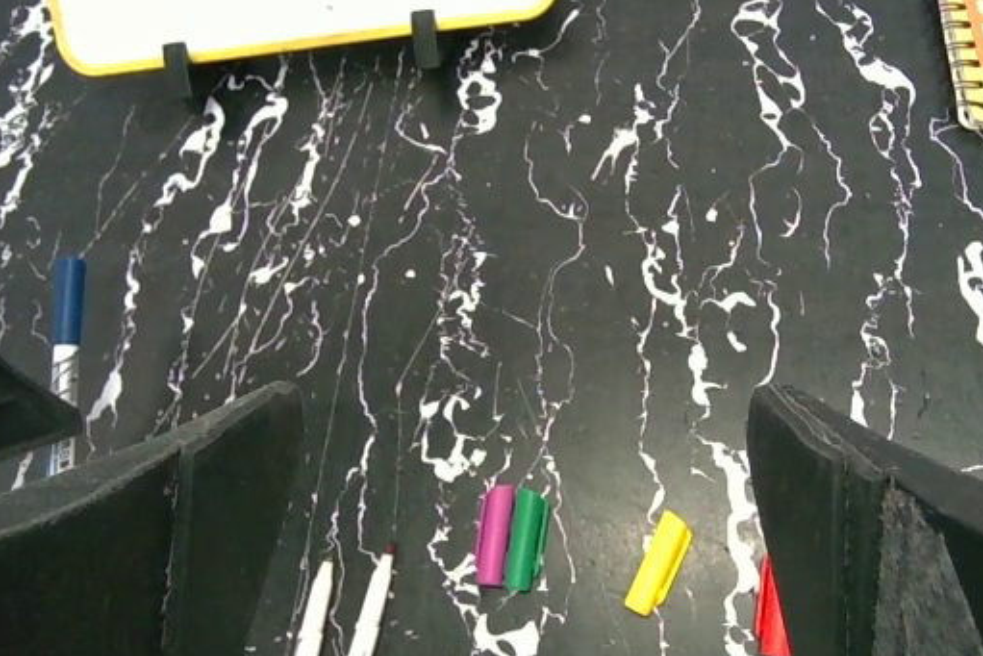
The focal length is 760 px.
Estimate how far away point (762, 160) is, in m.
0.38
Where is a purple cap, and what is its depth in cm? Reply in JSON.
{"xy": [497, 506], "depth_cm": 32.5}
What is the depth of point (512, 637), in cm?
31.3
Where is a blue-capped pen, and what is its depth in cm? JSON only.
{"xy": [70, 268], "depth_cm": 40.7}
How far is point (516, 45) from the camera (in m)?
0.44
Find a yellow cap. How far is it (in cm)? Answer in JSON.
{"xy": [672, 537], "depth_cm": 31.0}
